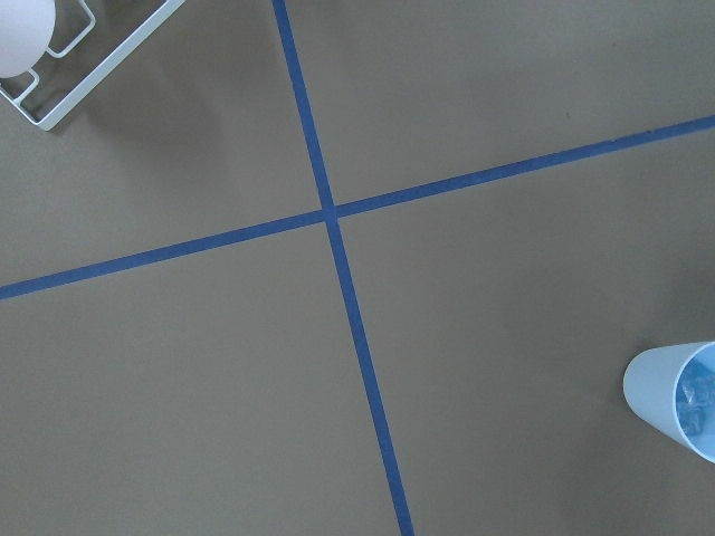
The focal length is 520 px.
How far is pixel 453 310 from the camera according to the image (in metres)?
0.41

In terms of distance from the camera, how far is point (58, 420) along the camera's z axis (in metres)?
0.40

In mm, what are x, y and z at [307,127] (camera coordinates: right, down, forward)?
(-41, -115, 418)

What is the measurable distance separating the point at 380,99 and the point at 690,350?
28.5 centimetres

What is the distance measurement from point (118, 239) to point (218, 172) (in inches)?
3.72

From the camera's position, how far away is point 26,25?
321mm

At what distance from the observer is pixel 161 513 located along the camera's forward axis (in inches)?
15.51

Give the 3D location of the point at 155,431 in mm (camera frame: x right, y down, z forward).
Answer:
(-155, 123, 399)

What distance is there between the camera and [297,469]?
0.40 metres

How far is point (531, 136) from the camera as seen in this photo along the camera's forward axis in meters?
0.42

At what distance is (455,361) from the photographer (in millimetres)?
403

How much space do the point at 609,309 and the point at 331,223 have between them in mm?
228

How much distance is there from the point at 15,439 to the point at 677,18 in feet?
2.06

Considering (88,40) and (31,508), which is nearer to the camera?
(31,508)

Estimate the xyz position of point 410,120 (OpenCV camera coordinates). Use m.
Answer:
(0.042, -0.122, 0.419)

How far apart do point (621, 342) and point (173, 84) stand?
41.1cm

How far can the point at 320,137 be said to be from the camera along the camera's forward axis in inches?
16.44

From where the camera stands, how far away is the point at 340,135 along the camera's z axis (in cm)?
41.8

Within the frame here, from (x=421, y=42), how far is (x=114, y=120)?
0.842 feet
